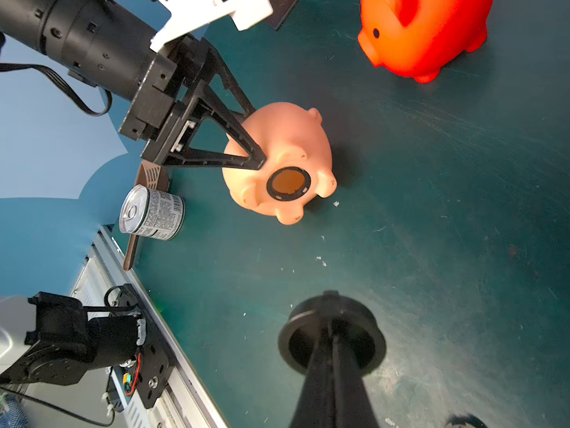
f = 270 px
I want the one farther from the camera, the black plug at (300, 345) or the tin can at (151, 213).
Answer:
That's the tin can.
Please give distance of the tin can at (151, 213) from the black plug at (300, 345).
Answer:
My estimate is 41.3 cm.
